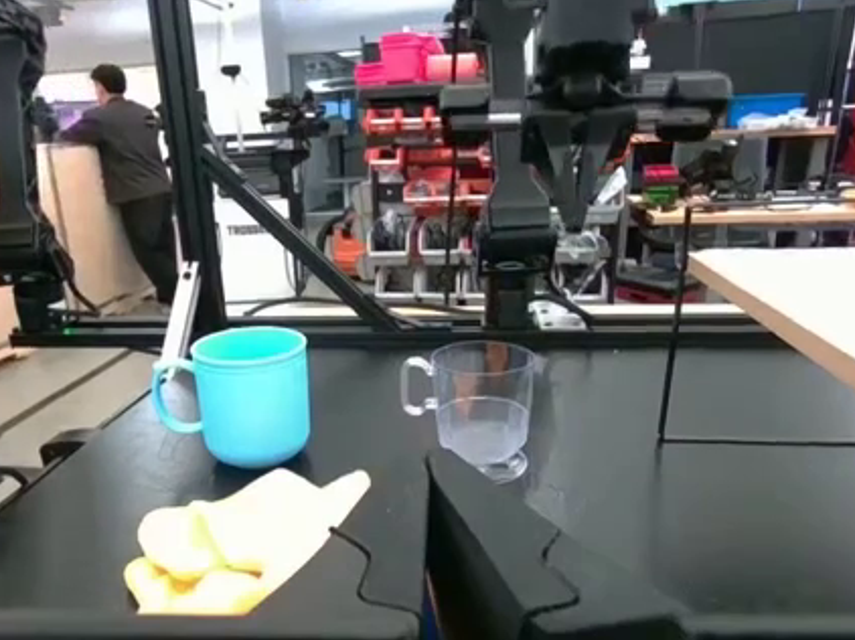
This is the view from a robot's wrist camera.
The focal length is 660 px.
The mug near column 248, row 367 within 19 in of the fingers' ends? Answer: yep
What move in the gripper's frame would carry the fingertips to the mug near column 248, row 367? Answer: 3.6 in left, 4.4 in down and 13.5 in forward
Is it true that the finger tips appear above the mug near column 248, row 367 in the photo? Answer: nope
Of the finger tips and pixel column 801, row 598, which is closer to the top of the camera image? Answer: the finger tips
